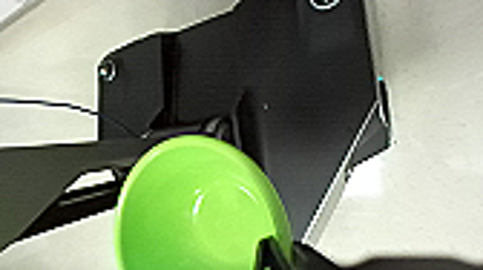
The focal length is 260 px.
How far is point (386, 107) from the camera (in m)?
0.414
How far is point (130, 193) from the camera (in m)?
0.167
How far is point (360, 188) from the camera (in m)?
0.678
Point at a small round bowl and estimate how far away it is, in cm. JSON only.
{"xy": [202, 208], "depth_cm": 19.4}
